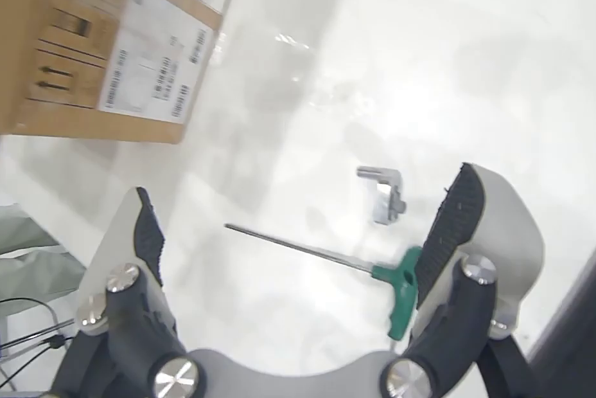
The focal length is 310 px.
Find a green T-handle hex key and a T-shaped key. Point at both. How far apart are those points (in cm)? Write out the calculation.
Green T-handle hex key: at (399, 276), depth ≈ 23.5 cm
T-shaped key: at (390, 206), depth ≈ 22.7 cm
Difference in the image plane ≈ 5.7 cm
Depth difference = 23.5 − 22.7 = 0.8 cm
Straight-line distance = √(difference in the image plane² + depth difference²) = √(5.7² + 0.8²) = 5.8 cm
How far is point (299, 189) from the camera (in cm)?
28.2
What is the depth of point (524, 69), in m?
0.213
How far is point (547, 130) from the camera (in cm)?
20.7
